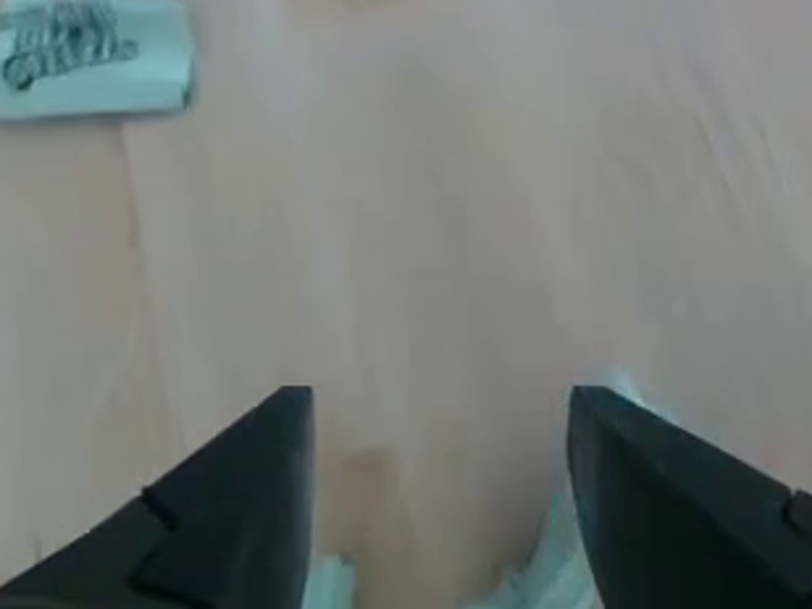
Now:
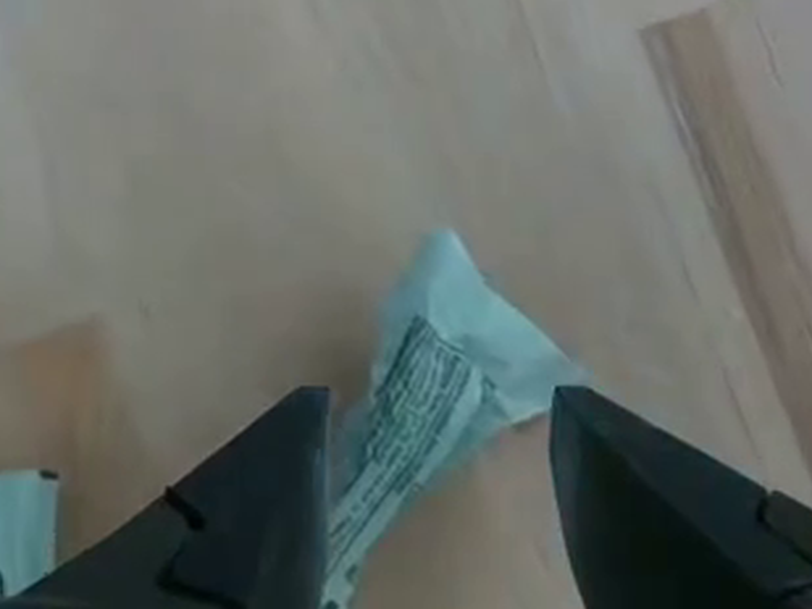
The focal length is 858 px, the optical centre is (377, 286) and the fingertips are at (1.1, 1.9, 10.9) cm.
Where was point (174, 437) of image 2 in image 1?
[439, 541]
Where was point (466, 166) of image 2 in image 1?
[686, 339]
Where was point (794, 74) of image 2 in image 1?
out of view
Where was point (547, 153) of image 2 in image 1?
[759, 331]
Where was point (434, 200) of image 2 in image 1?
[658, 365]
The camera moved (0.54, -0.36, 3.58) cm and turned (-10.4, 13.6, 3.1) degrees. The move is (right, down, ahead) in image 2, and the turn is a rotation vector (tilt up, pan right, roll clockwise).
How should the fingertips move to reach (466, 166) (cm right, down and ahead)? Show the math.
Same point in image 1: (686, 339)
Lens distortion: small
Corrected for the turn = (686, 339) rotated by (10.4, -13.6, -3.1) degrees = (469, 173)
Parallax in y = 173 - 166 = 7 px, too small to triangulate
Depth ~ 12.3 cm
Right of the camera = (x - centre x) * depth / focal length = (466 - 377) * 12.3 / 858 = 1.3 cm
Down from the camera = (y - centre y) * depth / focal length = (166 - 286) * 12.3 / 858 = -1.7 cm
From the fingertips = (right, down, depth) - fingertips = (1.3, -1.7, 12.3) - (1.1, 1.9, 10.9) = (0.2, -3.6, 1.4) cm
Is that point where the fingertips would close? no
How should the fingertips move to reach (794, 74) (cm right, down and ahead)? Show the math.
Same point in image 1: out of view, so can't triangulate
Depth ~ 12.2 cm
Right of the camera = (x - centre x) * depth / focal length = (794 - 377) * 12.2 / 858 = 5.9 cm
Down from the camera = (y - centre y) * depth / focal length = (74 - 286) * 12.2 / 858 = -3.0 cm
From the fingertips = (right, down, depth) - fingertips = (5.9, -3.0, 12.2) - (1.1, 1.9, 10.9) = (4.8, -4.9, 1.3) cm
Is that point where the fingertips would close? no
